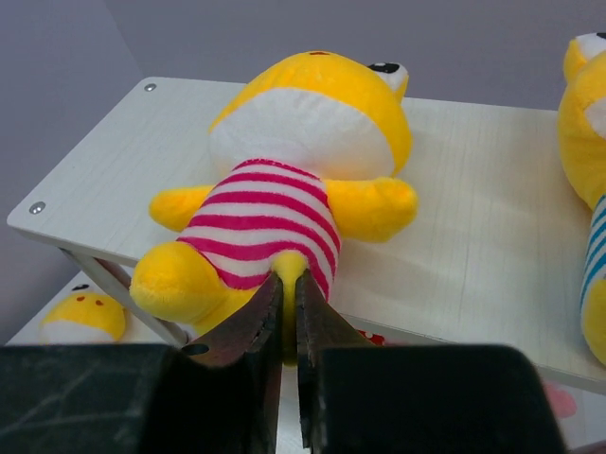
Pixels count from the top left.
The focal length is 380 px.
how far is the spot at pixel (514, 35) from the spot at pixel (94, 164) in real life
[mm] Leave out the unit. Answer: 382
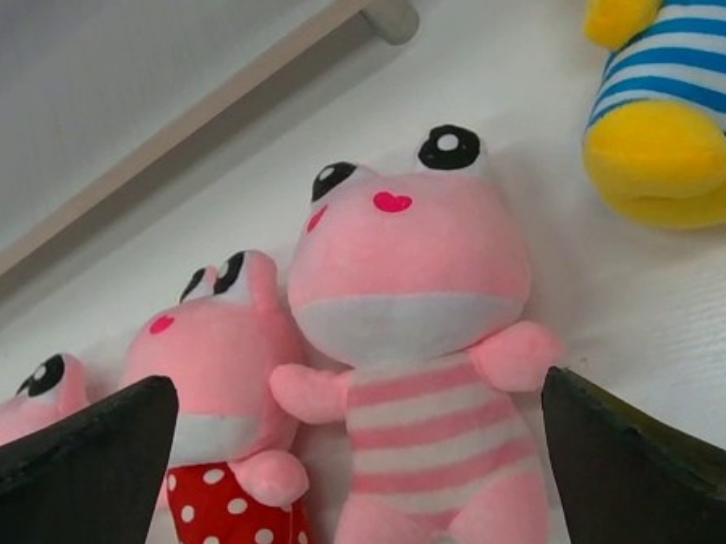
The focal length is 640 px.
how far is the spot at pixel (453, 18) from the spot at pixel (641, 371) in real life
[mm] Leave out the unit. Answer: 217
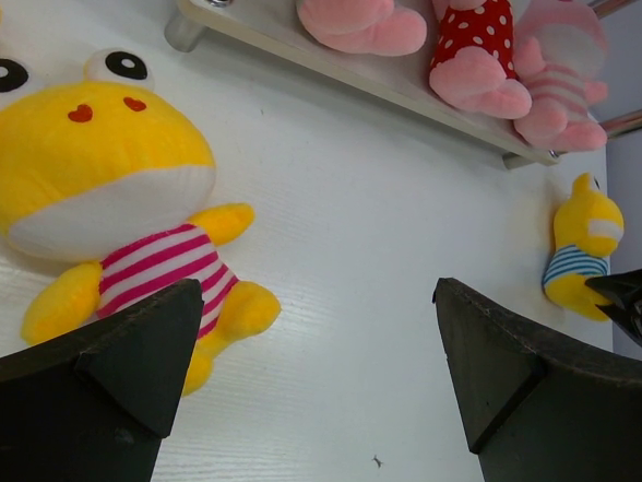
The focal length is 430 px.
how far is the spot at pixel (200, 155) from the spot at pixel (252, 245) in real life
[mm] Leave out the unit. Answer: 107
